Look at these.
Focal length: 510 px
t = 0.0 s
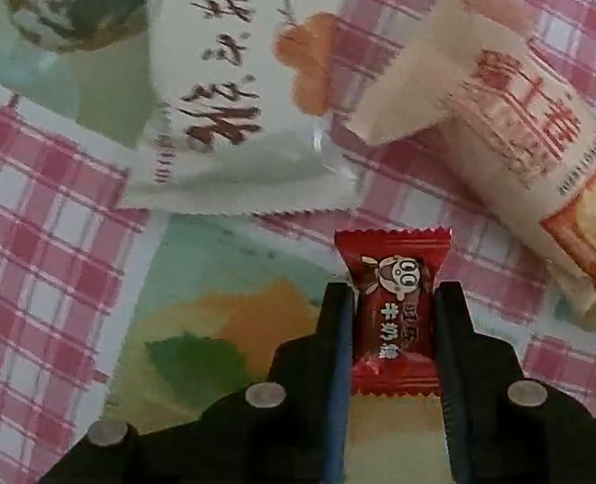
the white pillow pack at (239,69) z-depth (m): 0.128
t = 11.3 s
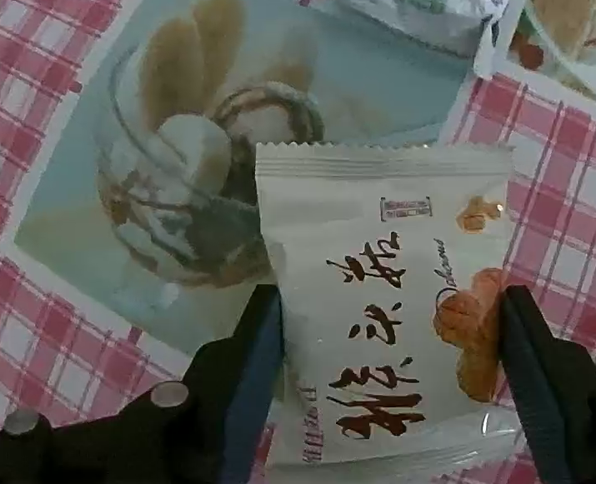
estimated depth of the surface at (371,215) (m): 0.118
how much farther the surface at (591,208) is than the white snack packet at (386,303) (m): 0.021
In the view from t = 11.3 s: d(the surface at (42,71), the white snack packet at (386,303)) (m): 0.140
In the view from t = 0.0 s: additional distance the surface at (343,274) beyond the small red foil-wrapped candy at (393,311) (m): 0.034
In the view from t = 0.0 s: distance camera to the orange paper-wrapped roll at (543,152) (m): 0.110
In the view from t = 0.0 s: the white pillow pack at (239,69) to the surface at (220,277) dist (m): 0.058
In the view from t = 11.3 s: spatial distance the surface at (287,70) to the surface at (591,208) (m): 0.102
